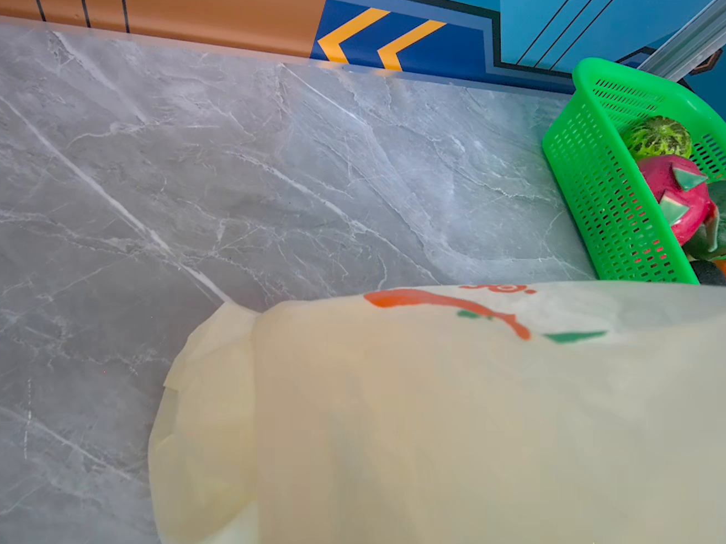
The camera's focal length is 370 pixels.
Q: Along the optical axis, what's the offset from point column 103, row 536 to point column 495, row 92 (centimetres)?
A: 33.3 cm
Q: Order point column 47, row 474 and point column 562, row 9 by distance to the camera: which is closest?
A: point column 47, row 474
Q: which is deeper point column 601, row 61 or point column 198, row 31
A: point column 601, row 61
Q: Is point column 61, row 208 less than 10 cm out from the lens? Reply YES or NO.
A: NO
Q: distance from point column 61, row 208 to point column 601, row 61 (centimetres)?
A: 59.0 cm
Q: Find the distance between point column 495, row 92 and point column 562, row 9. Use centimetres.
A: 12.2 cm
